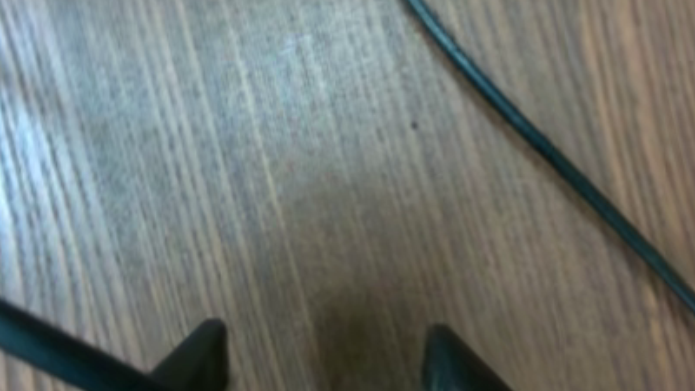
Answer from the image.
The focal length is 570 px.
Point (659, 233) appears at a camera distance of 0.13 meters.
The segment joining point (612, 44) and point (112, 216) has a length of 0.12 meters.
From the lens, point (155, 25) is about 0.13 meters away.
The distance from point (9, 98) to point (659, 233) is 0.15 meters.
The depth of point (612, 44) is 0.13 meters.
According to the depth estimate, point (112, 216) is 0.13 meters from the camera.
